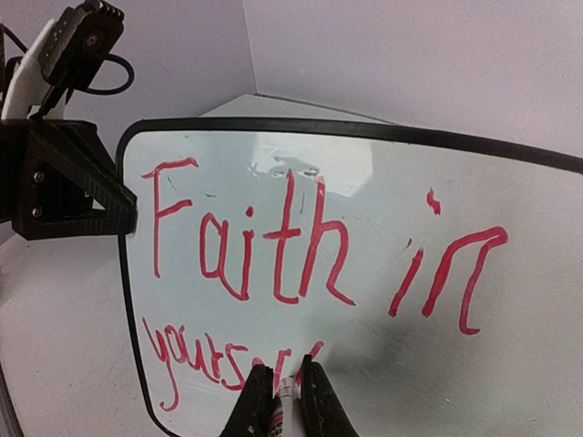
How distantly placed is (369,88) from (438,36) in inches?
7.18

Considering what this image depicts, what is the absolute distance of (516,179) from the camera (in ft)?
0.28

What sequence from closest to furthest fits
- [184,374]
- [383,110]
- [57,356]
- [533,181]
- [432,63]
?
1. [533,181]
2. [184,374]
3. [57,356]
4. [432,63]
5. [383,110]

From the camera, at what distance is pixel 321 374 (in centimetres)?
8.3

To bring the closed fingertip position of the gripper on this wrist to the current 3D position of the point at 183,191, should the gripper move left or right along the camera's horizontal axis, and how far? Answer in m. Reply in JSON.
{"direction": "left", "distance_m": 0.045}

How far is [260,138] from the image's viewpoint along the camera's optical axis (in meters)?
0.11

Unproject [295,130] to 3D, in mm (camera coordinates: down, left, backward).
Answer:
(-32, -4, -107)

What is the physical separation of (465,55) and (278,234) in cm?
49.8

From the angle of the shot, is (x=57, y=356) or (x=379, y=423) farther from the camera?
(x=57, y=356)

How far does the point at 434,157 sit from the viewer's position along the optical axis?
0.09 m

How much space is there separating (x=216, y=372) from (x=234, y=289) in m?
0.05

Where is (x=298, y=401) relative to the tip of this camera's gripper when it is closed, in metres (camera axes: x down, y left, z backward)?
(0.001, -0.002, 0.013)

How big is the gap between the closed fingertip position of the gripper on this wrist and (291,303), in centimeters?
3.3

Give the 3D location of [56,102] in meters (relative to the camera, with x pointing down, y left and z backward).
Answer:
(-0.072, 0.137, -0.145)

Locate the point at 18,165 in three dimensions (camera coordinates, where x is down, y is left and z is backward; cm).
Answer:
(-3.0, 13.9, -12.2)

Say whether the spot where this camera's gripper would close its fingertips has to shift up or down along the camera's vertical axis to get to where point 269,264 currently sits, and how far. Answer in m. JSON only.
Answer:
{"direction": "up", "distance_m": 0.035}

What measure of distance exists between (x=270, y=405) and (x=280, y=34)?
73.1 centimetres

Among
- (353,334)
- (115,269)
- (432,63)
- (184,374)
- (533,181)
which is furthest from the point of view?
(432,63)

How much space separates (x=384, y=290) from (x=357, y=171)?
0.143 feet

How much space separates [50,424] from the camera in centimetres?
19.9

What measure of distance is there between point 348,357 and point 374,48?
0.57 metres

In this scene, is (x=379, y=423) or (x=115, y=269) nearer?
(x=379, y=423)

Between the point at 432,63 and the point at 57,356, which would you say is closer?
the point at 57,356

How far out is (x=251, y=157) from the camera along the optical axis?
11.5 centimetres

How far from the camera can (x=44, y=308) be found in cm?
30.4

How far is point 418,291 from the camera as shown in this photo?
0.338 ft

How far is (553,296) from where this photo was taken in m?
0.09
